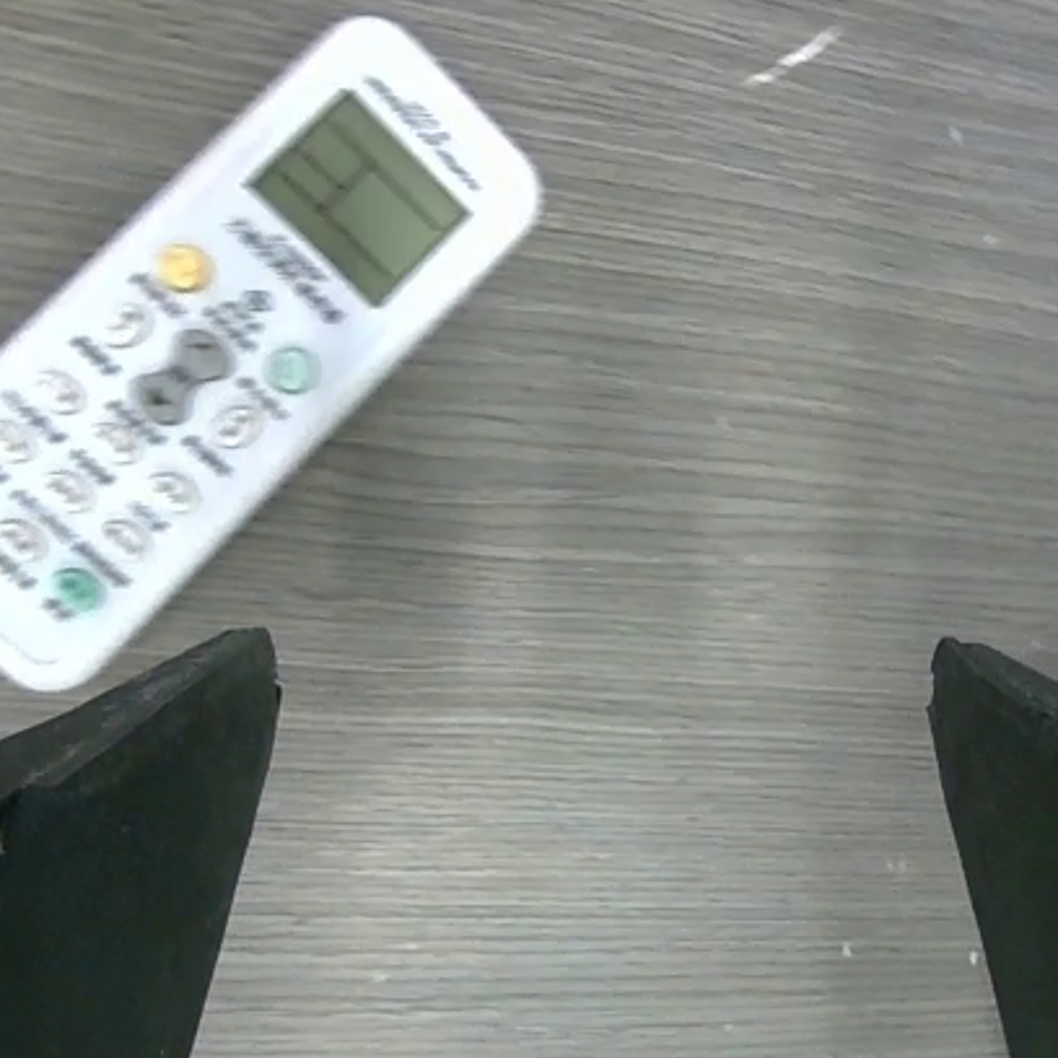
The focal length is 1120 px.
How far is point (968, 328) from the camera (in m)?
0.258
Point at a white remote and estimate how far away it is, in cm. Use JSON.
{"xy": [219, 338], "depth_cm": 19.6}
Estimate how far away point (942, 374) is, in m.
0.257
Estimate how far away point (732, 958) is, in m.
0.256
